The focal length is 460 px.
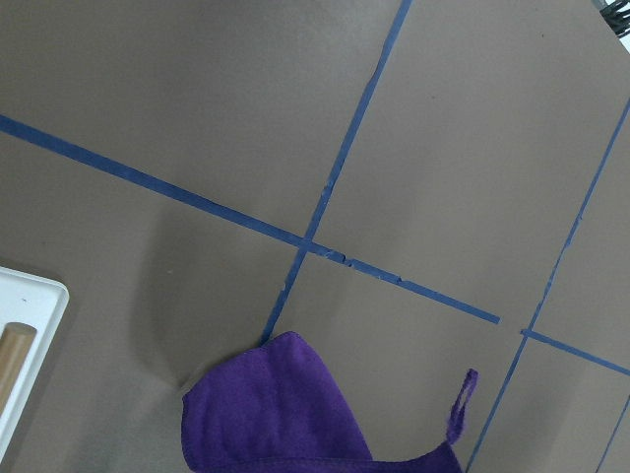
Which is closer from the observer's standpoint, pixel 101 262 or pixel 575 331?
pixel 101 262

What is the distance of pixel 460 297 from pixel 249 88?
0.354m

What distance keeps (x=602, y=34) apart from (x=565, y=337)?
0.429m

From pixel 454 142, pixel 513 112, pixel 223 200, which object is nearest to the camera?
pixel 223 200

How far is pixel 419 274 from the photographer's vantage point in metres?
0.517

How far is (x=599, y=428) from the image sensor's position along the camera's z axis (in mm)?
837

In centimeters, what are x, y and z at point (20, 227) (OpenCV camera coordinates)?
(-20.4, -0.8, 31.5)

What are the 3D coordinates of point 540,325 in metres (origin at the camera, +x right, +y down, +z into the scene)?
(0.325, 0.125, 0.660)

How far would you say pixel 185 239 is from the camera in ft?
1.230

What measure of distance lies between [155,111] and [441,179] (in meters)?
0.303

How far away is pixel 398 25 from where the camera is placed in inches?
16.86

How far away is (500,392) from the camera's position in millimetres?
647

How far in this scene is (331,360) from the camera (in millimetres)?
480

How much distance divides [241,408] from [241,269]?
0.416 ft

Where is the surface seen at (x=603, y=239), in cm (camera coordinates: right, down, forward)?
(43.7, 0.1, 69.3)

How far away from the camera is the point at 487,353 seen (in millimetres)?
612

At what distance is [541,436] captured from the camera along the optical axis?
736mm

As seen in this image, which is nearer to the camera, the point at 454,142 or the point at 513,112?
the point at 454,142

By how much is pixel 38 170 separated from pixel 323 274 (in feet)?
0.833

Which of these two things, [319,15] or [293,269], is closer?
[319,15]

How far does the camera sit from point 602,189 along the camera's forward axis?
2.168ft

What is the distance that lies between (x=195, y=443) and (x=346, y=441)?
0.447 feet

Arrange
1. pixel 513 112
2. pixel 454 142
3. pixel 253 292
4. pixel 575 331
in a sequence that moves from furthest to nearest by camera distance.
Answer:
pixel 575 331 → pixel 513 112 → pixel 454 142 → pixel 253 292
